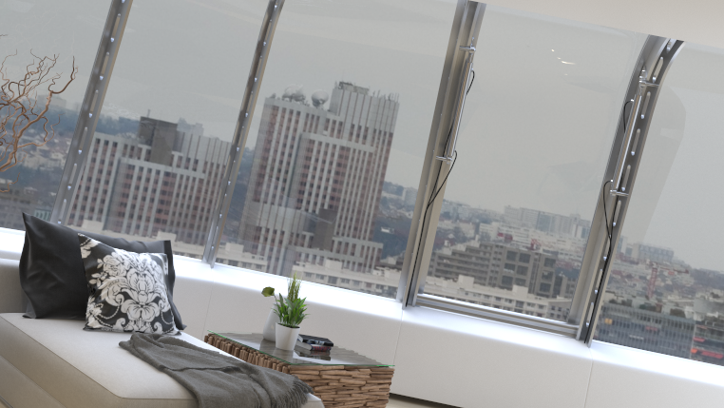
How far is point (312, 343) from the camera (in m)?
5.768
